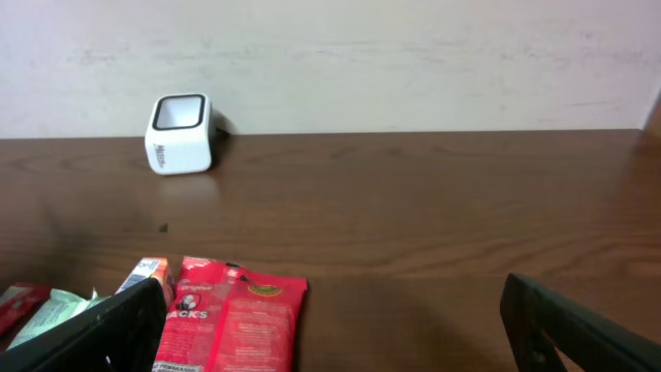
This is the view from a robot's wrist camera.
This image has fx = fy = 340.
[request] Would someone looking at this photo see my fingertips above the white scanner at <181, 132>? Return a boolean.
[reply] False
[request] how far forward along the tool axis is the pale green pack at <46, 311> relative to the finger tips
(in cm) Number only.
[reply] 12.2
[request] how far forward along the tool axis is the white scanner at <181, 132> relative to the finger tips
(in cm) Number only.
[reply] 39.0
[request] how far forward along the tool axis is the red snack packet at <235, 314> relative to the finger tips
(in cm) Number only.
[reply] 10.9
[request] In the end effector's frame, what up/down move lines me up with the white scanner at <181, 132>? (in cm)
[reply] 5.9 down
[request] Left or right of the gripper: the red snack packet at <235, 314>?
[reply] left
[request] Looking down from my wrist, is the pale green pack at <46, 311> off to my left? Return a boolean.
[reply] True
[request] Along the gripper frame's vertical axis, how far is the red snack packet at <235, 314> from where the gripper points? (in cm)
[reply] 11.5 down
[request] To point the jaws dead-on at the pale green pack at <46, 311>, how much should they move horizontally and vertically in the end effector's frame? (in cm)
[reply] 22.1 left and 12.8 down
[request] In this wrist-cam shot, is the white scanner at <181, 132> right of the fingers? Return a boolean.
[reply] False
